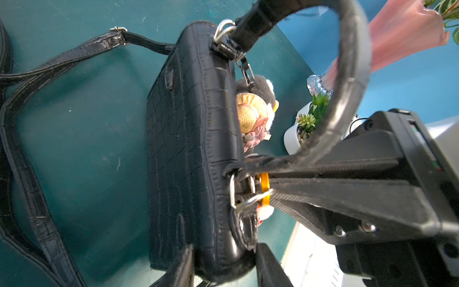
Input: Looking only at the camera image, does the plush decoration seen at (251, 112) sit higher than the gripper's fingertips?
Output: yes
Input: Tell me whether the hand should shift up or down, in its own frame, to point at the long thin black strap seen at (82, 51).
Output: up
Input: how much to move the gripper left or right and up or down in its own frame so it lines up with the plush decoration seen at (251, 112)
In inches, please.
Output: 1 in to the right, 2 in up
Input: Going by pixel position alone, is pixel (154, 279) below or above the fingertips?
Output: below
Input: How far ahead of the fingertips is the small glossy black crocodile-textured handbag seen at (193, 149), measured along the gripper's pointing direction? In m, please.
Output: 0.03 m
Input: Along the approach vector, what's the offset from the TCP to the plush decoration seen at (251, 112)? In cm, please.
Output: 10 cm
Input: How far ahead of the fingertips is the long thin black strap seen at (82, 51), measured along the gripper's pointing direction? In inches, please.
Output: 6 in
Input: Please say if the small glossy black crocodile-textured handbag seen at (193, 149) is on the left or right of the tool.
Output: left
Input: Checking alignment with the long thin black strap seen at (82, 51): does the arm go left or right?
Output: left
